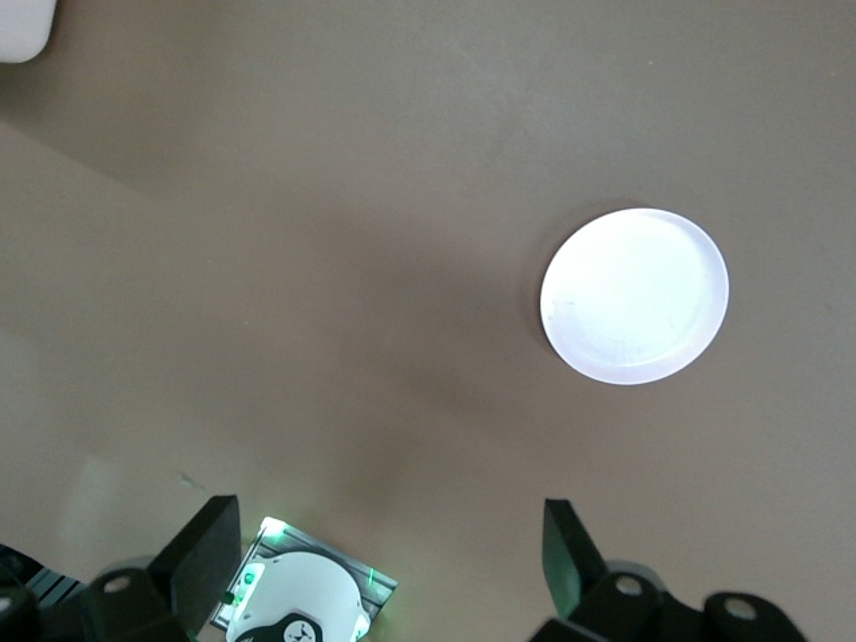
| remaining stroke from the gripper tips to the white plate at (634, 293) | 0.378 m. |
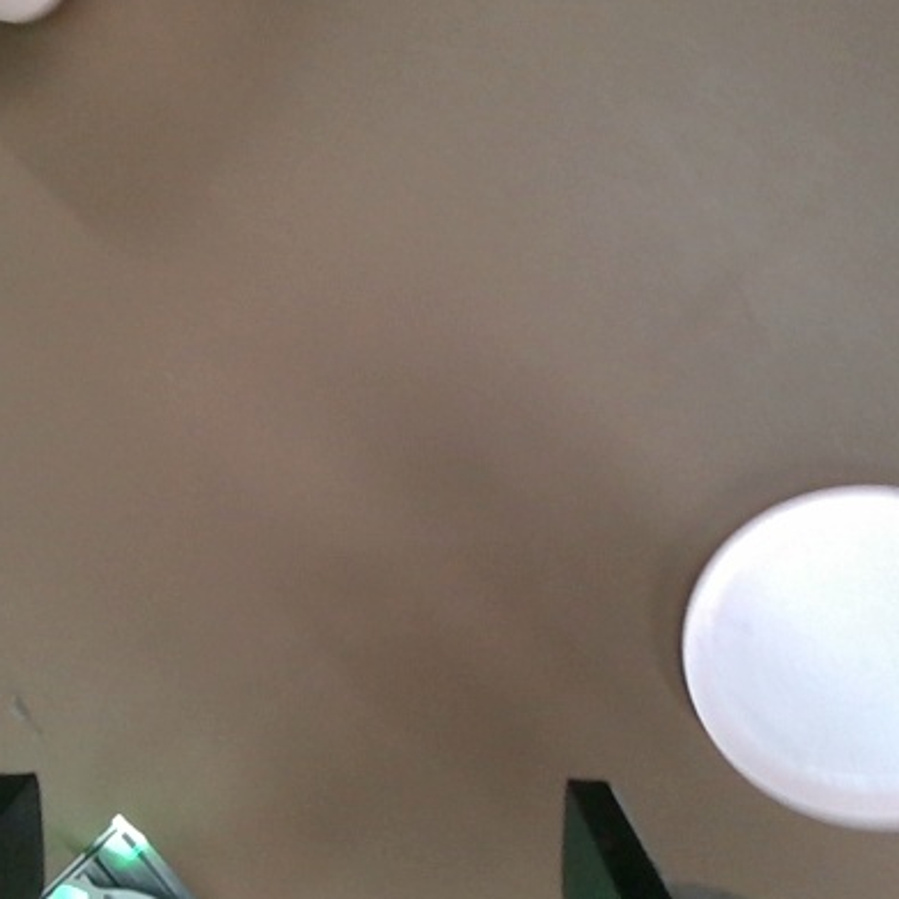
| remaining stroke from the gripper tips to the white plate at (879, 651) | 0.309 m. |
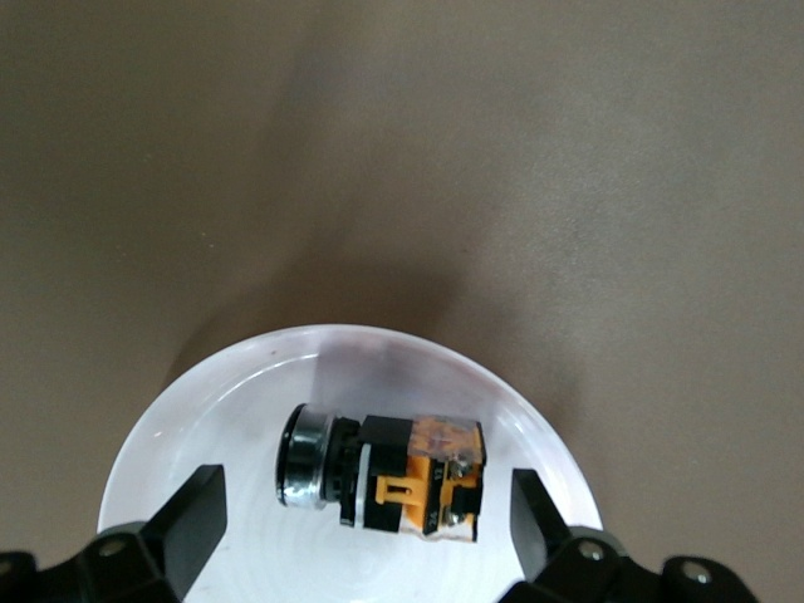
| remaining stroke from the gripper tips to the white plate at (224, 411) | 0.022 m. |
